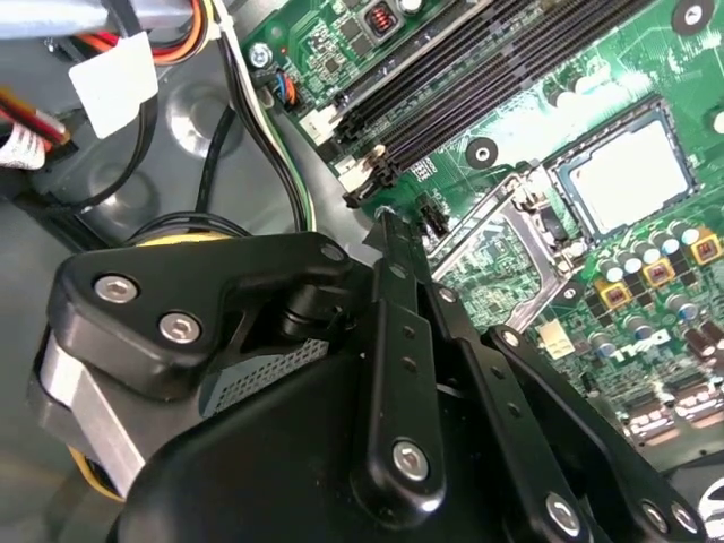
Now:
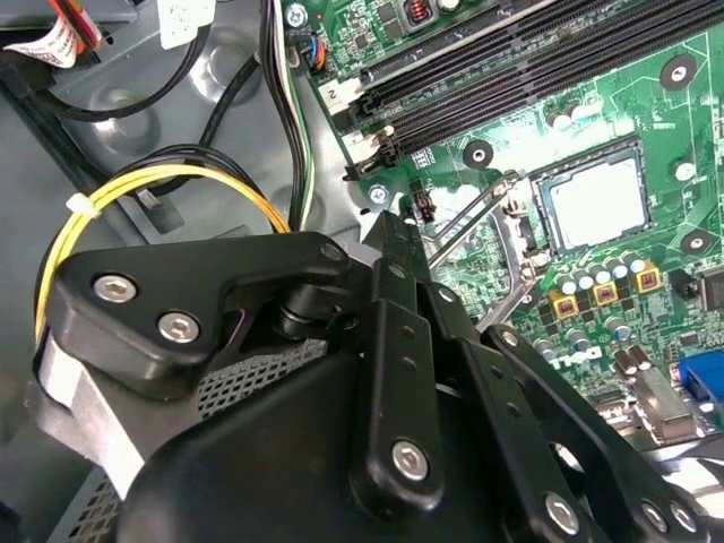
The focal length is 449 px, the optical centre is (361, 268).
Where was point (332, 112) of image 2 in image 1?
[317, 143]
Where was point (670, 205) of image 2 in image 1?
[715, 161]
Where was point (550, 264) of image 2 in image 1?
[588, 252]
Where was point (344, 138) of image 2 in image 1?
[337, 166]
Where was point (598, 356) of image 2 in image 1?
[667, 340]
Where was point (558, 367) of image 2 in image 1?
[622, 358]
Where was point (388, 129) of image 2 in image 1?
[378, 149]
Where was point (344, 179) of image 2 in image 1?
[347, 207]
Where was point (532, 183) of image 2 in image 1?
[548, 171]
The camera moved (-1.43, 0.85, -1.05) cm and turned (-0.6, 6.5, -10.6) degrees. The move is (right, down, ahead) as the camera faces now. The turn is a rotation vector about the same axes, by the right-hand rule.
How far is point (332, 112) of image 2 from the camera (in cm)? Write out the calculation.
Same point in image 1: (317, 143)
Lens distortion: small
With the camera's turn undone = (317, 143) rotated by (0.6, -6.5, 10.6) degrees = (290, 125)
Disparity in x = 290 - 332 = -42 px
Pixels from centre = 290 - 361 = -71 px
Depth = (focal length * move right - pixels from centre * move ahead) / disparity = (449 * (-1.43) - (-71) * (-1.05)) / (-42) = (-642.07 - 74.55) / (-42) = -716.62 / (-42) = 17.1 cm
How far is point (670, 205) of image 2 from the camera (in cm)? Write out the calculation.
Same point in image 1: (715, 161)
Lens distortion: small
With the camera's turn undone = (715, 161) rotated by (0.6, -6.5, 10.6) degrees = (652, 222)
Disparity in x = 652 - 670 = -18 px
Pixels from centre = 652 - 361 = 291 px
Depth = (focal length * move right - pixels from centre * move ahead) / disparity = (449 * (-1.43) - 291 * (-1.05)) / (-18) = (-642.07 - (-305.55)) / (-18) = -336.52 / (-18) = 18.7 cm
